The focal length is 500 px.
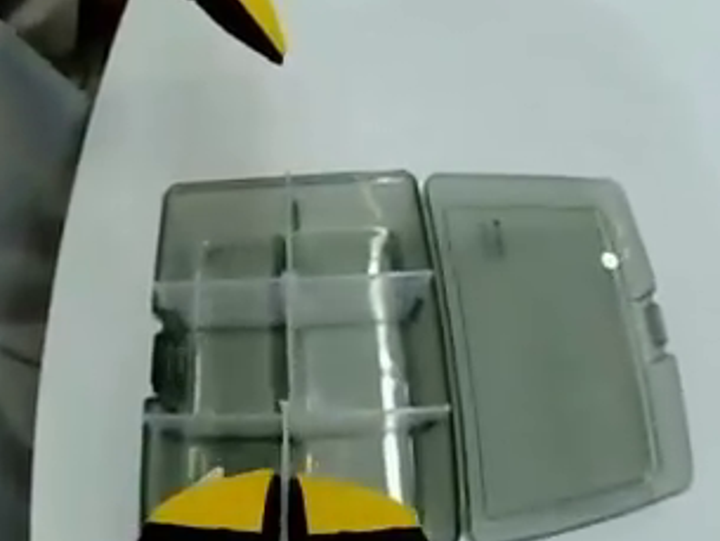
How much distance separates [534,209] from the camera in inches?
9.57

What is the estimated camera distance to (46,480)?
19.6 cm

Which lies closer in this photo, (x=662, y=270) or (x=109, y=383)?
(x=109, y=383)

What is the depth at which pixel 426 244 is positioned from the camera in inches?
8.70

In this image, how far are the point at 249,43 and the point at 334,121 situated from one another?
0.348ft

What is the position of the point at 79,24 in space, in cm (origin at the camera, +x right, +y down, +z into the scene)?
(-52.6, -47.6, 76.3)

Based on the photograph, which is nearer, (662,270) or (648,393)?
(648,393)

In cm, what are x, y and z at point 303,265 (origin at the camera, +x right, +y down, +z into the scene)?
(-2.9, -0.2, 25.1)

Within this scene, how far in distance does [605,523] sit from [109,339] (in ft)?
0.879

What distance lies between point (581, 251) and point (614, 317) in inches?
1.46

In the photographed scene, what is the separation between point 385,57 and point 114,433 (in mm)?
288

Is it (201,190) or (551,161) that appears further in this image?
(551,161)

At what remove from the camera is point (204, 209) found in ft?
0.736

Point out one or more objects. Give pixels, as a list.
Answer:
- clear divider (284, 433)

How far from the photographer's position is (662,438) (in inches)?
7.65

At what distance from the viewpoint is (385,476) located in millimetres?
209

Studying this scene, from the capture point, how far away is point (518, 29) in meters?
0.348

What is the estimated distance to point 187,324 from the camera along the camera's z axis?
0.739ft
